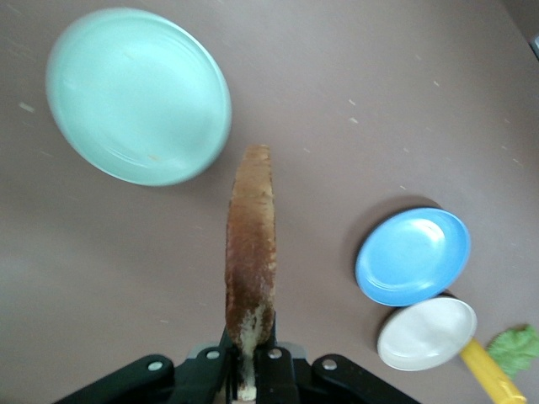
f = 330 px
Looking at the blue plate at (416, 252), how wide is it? about 19.7 centimetres
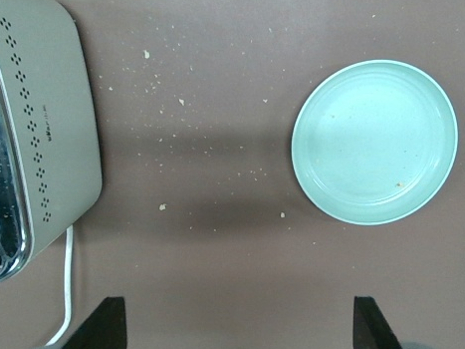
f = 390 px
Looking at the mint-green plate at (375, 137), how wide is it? about 19.9 centimetres
